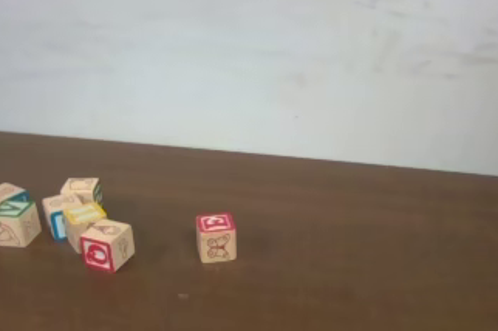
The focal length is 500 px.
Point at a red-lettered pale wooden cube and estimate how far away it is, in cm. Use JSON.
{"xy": [217, 225], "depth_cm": 42.1}
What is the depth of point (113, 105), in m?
0.641
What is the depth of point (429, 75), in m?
0.559
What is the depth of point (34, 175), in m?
0.567
